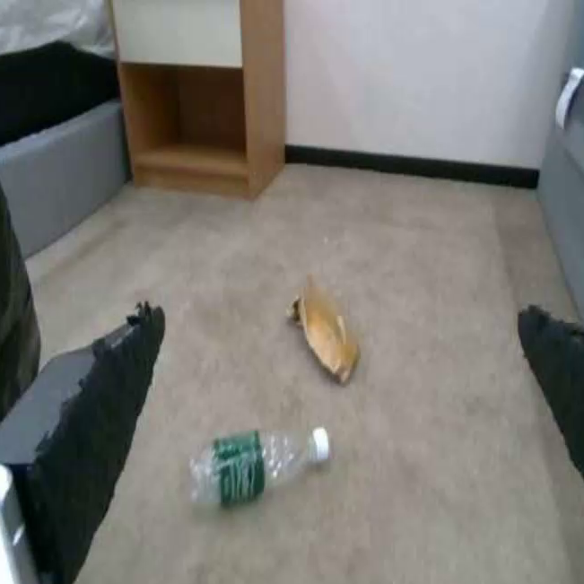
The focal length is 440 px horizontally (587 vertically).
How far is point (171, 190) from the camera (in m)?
1.339
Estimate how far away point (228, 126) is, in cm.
151.5
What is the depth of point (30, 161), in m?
0.984
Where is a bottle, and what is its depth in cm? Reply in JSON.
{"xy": [254, 457], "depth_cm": 52.2}
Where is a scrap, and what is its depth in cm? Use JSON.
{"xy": [327, 332], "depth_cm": 74.1}
